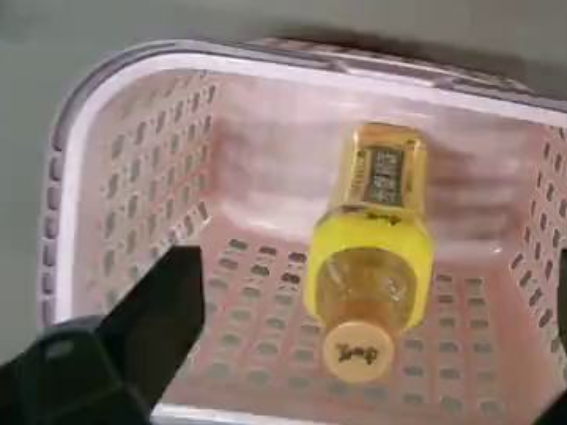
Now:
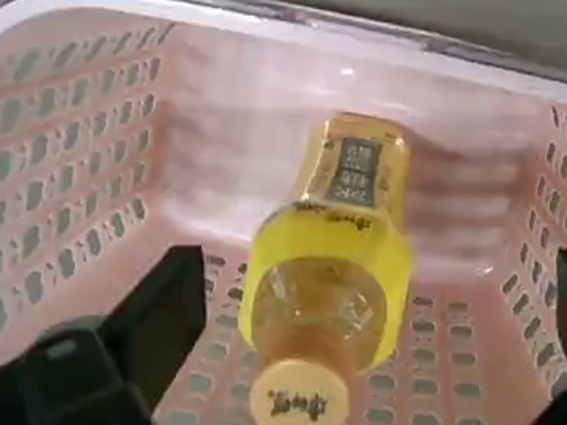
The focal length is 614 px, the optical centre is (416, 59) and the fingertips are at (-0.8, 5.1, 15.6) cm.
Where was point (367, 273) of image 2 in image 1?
[400, 258]
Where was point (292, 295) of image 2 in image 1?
[344, 277]
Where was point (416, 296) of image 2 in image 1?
[439, 274]
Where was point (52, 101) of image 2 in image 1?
[144, 132]
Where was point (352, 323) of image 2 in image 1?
[391, 296]
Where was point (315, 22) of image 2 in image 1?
[349, 70]
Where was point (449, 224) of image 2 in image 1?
[463, 212]
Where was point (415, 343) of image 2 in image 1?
[439, 313]
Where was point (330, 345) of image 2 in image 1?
[375, 313]
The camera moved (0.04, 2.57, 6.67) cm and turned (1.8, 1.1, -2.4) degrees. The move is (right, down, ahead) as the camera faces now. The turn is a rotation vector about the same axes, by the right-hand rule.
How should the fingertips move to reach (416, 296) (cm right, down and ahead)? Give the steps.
In image 1: (439, 274)
Lens distortion: small
With the camera's turn undone = (439, 274) rotated by (-1.8, -1.1, 2.4) degrees = (418, 296)
Shift in x = 418 − 416 = 2 px, too small to triangulate
Depth by eye ≈ 38.8 cm
Right of the camera = (x − centre x) × depth ÷ focal length = (416 − 416) × 38.8 ÷ 614 = 0.0 cm
Down from the camera = (y − centre y) × depth ÷ focal length = (296 − 59) × 38.8 ÷ 614 = 15.0 cm
From the fingertips = (right, down, depth) − fingertips = (0.0, 15.0, 38.8) − (-0.8, 5.1, 15.6) = (0.8, 9.9, 23.2) cm
Between the fingers? no
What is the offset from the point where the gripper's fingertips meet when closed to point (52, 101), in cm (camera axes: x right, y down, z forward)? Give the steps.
In image 1: (144, 132)
Lens distortion: small
With the camera's turn undone = (144, 132) rotated by (-1.8, -1.1, 2.4) degrees = (125, 140)
Shift in x = 125 − 52 = 73 px
Pixels from centre = 125 − 416 = -291 px
Depth = (focal length × move right − pixels from centre × move ahead) ÷ shift = (614 × 0.04 − (-291) × 6.67) ÷ 73 = (24.56 − (-1940.97)) ÷ 73 = 1965.53 ÷ 73 = 26.9 cm
Right of the camera ≈ -16.2 cm
Down from the camera ≈ 1.9 cm
From the fingertips = (right, down, depth) − fingertips = (-16.2, 1.9, 26.9) − (-0.8, 5.1, 15.6) = (-15.4, -3.2, 11.3) cm
Between the fingers? no
